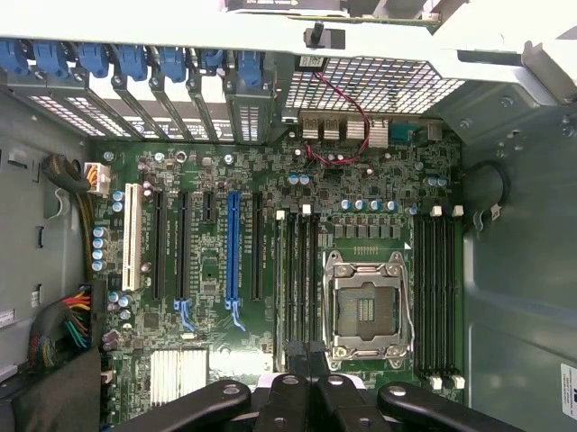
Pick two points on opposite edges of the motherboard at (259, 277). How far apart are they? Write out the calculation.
True size ≈ 30.6 cm
Endpoints: (107, 283), (460, 270)
Size in pixels = √((460 − 107)² + (283 − 270)²) = 353 px
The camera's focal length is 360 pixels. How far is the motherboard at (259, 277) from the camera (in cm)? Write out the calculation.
Depth = focal length × true size / size in pixels = 360 × 30.6 / 353 = 31.2 cm
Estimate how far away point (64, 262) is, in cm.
26.5
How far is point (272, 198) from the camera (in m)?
0.309
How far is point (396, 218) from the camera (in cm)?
31.8
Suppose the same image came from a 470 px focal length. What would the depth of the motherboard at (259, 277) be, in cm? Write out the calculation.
Depth = focal length × true size / size in pixels = 470 × 30.6 / 353 = 40.7 cm
